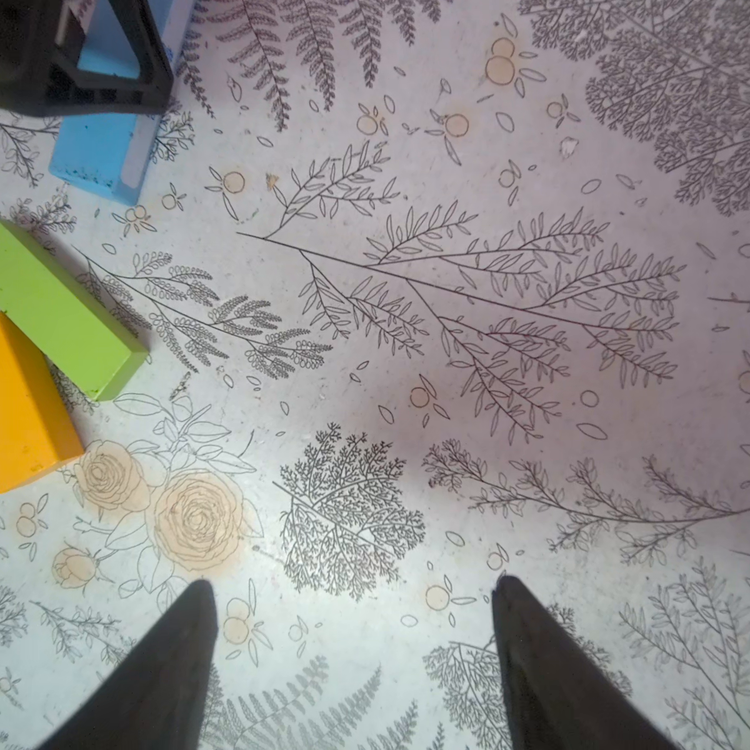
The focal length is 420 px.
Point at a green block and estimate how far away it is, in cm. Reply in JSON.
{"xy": [11, 267], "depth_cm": 16.2}
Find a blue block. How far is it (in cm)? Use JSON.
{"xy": [103, 144], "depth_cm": 15.6}
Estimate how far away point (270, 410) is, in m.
0.17
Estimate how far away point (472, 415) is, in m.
0.16
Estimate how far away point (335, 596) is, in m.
0.17
